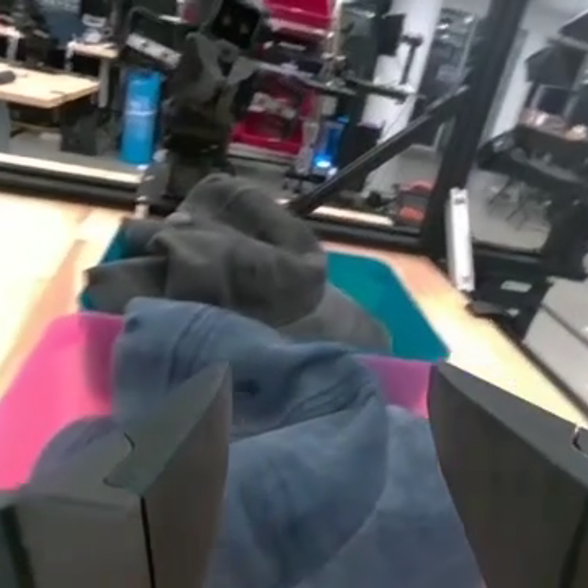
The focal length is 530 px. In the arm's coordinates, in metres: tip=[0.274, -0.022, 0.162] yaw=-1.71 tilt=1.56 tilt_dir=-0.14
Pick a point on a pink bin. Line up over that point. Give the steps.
Pink bin: pixel (54, 397)
Spot straight below the gripper: below the image
Offset right in the image ≈ -0.122 m
Offset up in the image ≈ 0.171 m
Image right, in the arm's axes = (cos(yaw), sin(yaw)) = (cos(-1.71), sin(-1.71)) = (-0.139, -0.990)
Image up, in the arm's axes = (-sin(yaw), cos(yaw)) = (0.990, -0.139)
Move = offset right · image right + offset up · image up = -0.122 · (-0.139, -0.990) + 0.171 · (0.990, -0.139) = (0.186, 0.097) m
New position = tip + move = (0.274, -0.022) + (0.186, 0.097) = (0.460, 0.075) m
Distance to move = √(0.186² + 0.097²) = 0.210 m
Lined up already (within 0.02 m)? 0.210 ≥ 0.02, so no
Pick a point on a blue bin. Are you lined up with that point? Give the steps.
Blue bin: pixel (363, 276)
Spot straight below the gripper: below the image
Offset right in the image ≈ 0.085 m
Offset up in the image ≈ 0.406 m
Image right, in the arm's axes = (cos(yaw), sin(yaw)) = (cos(-1.71), sin(-1.71)) = (-0.139, -0.990)
Image up, in the arm's axes = (-sin(yaw), cos(yaw)) = (0.990, -0.139)
Move = offset right · image right + offset up · image up = 0.085 · (-0.139, -0.990) + 0.406 · (0.990, -0.139) = (0.390, -0.141) m
New position = tip + move = (0.274, -0.022) + (0.390, -0.141) = (0.664, -0.163) m
Distance to move = √(0.390² + (-0.141)²) = 0.415 m
Lined up (within 0.02 m)? 0.415 ≥ 0.02, so no
